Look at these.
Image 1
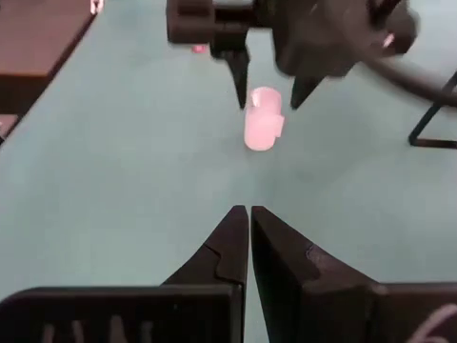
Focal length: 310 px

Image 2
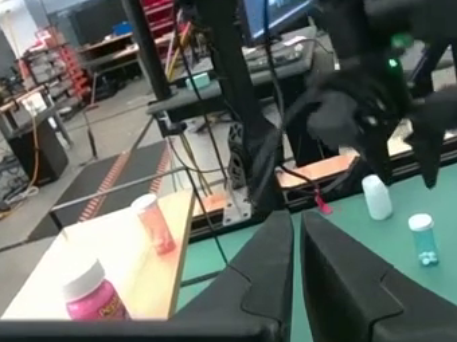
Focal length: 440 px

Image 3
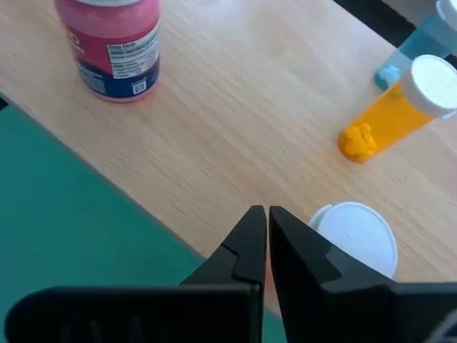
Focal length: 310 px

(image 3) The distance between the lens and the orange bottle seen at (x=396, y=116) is 5 in.
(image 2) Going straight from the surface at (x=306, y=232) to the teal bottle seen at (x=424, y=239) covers 19 in.
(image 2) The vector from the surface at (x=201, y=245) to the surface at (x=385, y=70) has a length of 18 in.
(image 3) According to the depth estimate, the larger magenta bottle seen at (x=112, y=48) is 5 in from the camera.
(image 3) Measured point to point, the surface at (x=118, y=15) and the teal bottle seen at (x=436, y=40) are 6 in apart.
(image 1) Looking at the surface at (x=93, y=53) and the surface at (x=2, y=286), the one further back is the surface at (x=93, y=53).
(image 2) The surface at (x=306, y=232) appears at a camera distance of 4 in.
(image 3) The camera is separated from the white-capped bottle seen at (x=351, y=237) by 3 in.
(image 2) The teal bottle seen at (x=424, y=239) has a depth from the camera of 20 in.
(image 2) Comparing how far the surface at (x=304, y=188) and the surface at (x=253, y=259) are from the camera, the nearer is the surface at (x=253, y=259).
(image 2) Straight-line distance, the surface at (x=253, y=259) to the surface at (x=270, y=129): 24 in.
